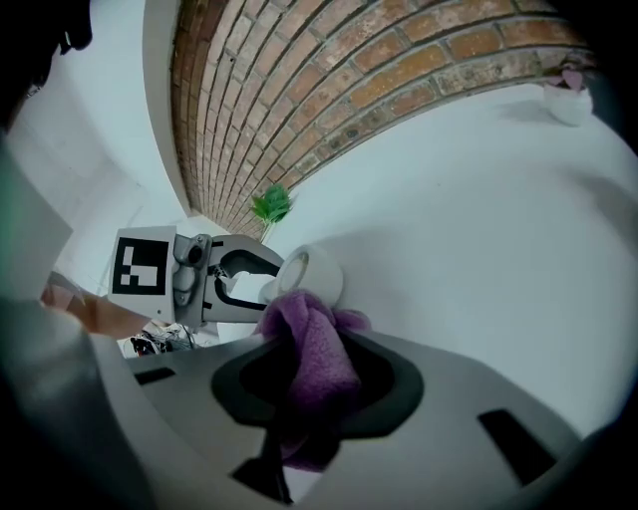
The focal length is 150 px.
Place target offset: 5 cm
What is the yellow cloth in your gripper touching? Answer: The cloth is purple, not yellow.
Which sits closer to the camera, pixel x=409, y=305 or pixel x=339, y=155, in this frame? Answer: pixel x=409, y=305
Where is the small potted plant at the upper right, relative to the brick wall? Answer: The small potted plant is on the white surface next to the brick wall.
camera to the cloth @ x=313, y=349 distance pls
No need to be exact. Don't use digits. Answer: seventy-five millimetres
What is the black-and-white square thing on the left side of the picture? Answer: A square printed marker.
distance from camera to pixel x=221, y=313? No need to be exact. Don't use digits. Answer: one hundred thirty-seven millimetres
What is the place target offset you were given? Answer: The place target offset is 5 cm.
